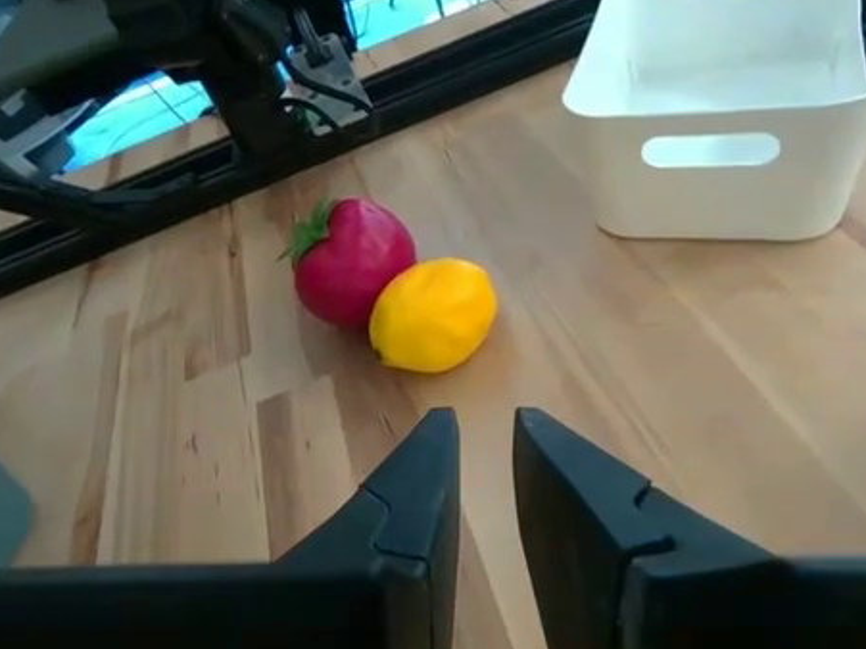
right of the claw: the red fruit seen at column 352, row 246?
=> nope
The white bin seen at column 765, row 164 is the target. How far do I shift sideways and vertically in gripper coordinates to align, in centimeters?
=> The sideways and vertical offset from the gripper's axis to the white bin seen at column 765, row 164 is 13.5cm to the right and 2.7cm up.
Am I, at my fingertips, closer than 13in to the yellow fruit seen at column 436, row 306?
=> yep
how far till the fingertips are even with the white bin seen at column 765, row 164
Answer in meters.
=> That'd be 0.188m.
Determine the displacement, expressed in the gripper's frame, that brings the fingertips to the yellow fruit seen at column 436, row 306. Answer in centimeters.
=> Go 1.1cm to the left, 3.8cm down and 18.0cm forward.
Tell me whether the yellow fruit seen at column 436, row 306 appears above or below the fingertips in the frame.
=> The yellow fruit seen at column 436, row 306 appears above the fingertips in the frame.
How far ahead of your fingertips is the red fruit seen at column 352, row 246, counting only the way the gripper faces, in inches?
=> Approx. 8.3in.
